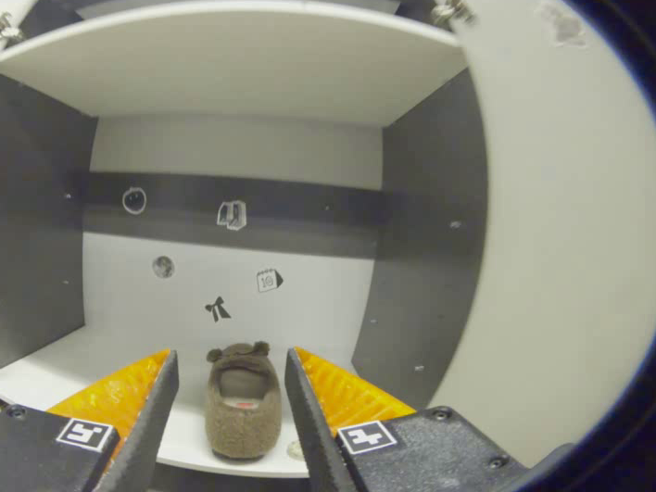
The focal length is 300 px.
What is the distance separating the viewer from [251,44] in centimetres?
21.3

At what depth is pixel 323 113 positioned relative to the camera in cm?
39.8

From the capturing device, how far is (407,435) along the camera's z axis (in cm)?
7.1

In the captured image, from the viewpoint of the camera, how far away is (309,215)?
453 millimetres

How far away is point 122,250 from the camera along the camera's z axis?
0.401 metres

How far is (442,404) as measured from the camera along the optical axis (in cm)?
19.1

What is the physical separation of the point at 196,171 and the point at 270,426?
409mm

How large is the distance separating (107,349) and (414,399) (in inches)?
17.56

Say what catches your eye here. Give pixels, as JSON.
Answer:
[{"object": "brown fuzzy slipper", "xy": [241, 401]}]

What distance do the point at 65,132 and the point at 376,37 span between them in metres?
0.458

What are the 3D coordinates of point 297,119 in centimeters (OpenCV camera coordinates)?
(-3.5, -22.4, 42.7)

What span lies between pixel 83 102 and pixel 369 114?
1.425 feet

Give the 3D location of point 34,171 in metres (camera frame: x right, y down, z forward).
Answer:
(-0.380, -0.118, 0.238)

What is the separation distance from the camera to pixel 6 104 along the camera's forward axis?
0.148 metres

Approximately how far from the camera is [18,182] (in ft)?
0.682

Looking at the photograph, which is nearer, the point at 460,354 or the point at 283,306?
the point at 460,354

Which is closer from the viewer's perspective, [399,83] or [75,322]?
[399,83]

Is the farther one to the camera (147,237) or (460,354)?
(147,237)
